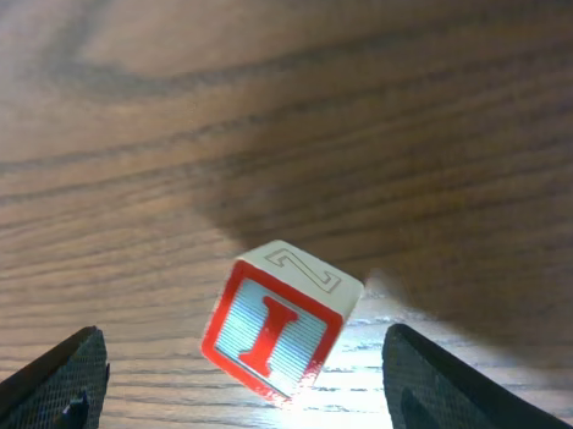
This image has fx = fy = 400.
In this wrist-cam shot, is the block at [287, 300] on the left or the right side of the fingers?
Right
